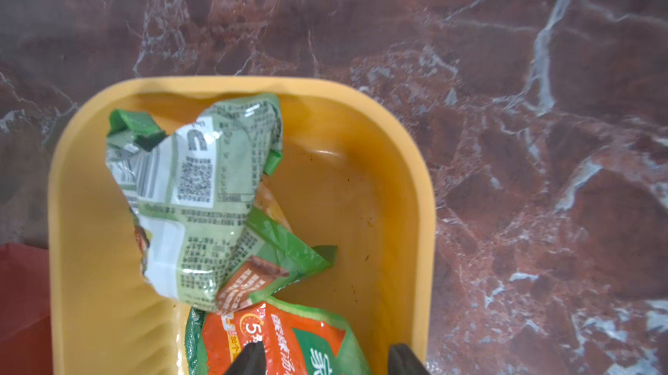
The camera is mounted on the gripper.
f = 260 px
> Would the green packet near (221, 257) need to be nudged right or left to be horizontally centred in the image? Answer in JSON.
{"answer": "right"}
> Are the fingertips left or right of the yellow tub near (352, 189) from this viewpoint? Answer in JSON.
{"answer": "left"}
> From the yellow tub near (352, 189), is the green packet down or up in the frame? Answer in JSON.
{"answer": "down"}
